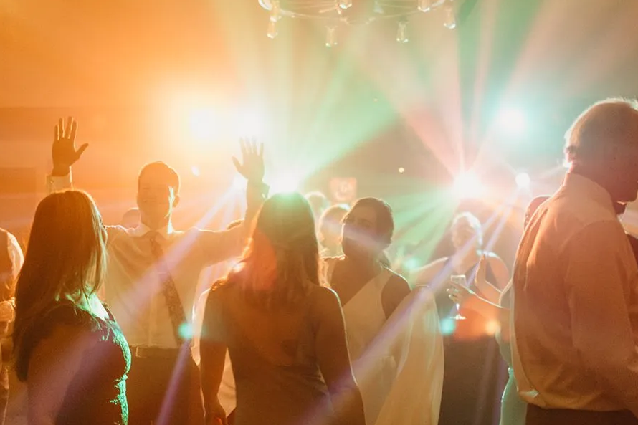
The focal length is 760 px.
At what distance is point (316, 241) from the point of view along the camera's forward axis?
7.58 ft

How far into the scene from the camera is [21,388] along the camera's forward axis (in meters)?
7.22

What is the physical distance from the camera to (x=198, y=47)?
26.9ft

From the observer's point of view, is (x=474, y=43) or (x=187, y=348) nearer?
(x=187, y=348)

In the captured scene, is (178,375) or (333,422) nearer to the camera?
(333,422)

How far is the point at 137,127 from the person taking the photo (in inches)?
323

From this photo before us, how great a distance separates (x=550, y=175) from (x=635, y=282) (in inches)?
249

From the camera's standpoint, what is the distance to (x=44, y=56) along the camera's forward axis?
818cm

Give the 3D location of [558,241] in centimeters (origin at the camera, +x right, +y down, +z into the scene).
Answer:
(70, 8, 222)

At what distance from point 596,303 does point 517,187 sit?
6337 millimetres

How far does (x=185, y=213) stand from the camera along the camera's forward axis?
827 cm

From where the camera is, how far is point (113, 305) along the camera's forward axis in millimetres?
3479

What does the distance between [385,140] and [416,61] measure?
893mm

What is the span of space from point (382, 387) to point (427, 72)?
521 cm

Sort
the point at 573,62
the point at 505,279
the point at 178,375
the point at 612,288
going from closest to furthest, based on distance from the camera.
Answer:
1. the point at 612,288
2. the point at 178,375
3. the point at 505,279
4. the point at 573,62

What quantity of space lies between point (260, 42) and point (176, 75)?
962 mm

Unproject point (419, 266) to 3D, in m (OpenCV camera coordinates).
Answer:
(1.07, 0.57, 8.10)

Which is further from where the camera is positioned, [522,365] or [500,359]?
[500,359]

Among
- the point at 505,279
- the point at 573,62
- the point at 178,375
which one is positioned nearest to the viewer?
the point at 178,375

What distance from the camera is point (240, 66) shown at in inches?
321

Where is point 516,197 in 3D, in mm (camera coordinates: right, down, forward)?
(2148, -162, 8292)

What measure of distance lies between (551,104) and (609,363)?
246 inches

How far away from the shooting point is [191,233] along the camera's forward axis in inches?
138
